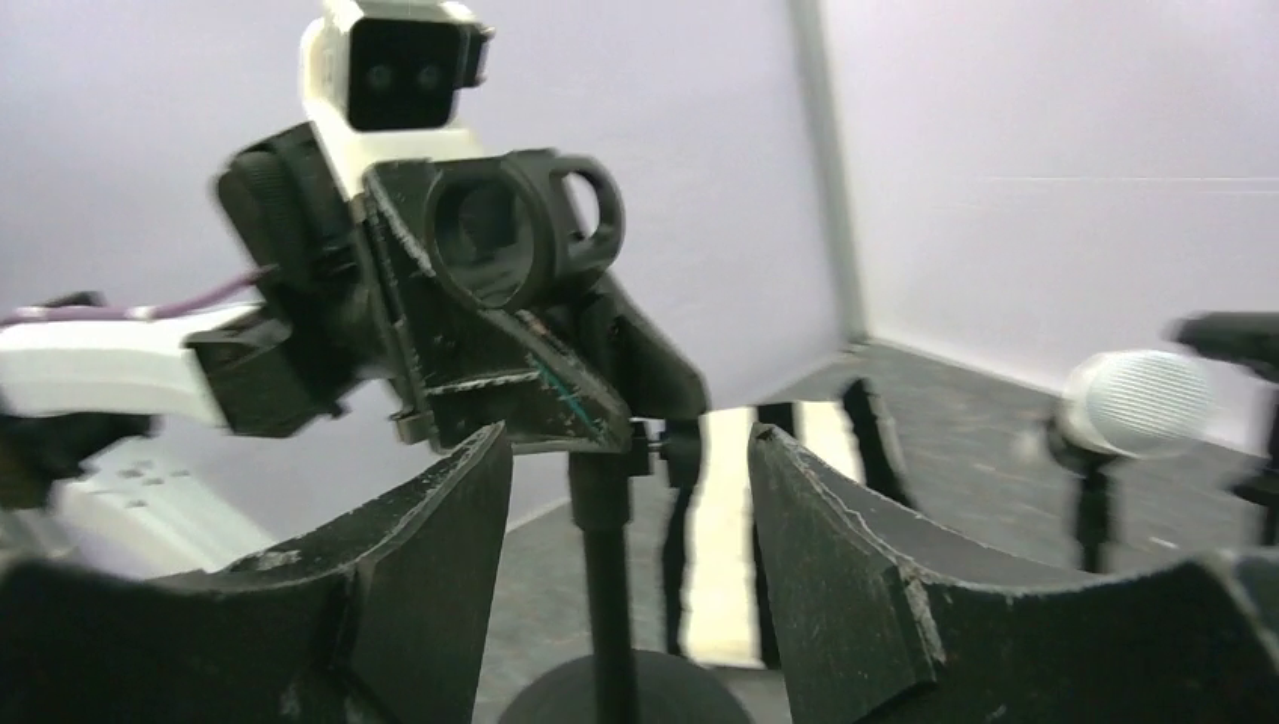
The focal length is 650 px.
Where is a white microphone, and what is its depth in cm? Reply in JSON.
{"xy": [1134, 406], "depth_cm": 28.5}
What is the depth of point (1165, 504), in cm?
55.2
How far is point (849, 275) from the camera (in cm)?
98.9
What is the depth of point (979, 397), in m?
0.769
